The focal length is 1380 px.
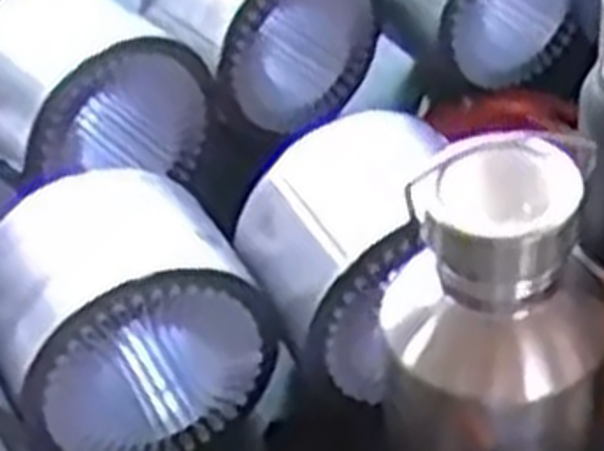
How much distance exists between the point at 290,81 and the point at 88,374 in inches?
14.49

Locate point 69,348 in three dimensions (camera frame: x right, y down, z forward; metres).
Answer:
(-0.126, 0.067, 0.752)

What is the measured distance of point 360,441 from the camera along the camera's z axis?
0.798 metres

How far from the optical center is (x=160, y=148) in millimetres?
1004

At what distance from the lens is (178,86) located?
991 millimetres

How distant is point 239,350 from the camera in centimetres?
81.3

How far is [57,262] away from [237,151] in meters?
0.268

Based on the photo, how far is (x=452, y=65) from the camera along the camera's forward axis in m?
1.078

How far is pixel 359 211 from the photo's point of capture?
0.834 meters

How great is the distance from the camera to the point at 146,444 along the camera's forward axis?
2.690ft

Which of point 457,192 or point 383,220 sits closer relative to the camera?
point 457,192

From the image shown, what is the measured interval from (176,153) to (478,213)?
0.397 meters

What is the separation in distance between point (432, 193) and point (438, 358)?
98mm

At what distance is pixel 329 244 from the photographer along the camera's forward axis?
817 millimetres

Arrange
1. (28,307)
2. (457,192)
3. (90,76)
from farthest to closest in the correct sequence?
(90,76) → (28,307) → (457,192)

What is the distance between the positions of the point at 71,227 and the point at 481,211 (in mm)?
269

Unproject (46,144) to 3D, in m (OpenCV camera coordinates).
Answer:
(-0.169, -0.053, 0.929)

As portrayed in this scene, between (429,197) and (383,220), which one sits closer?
(429,197)

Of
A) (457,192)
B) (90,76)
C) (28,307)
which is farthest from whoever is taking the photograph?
(90,76)

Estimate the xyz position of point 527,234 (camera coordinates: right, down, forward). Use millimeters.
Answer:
(108, 4, 656)

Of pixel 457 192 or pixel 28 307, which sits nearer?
pixel 457 192

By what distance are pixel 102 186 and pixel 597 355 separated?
308mm

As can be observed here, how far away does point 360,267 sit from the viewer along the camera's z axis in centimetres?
77.2
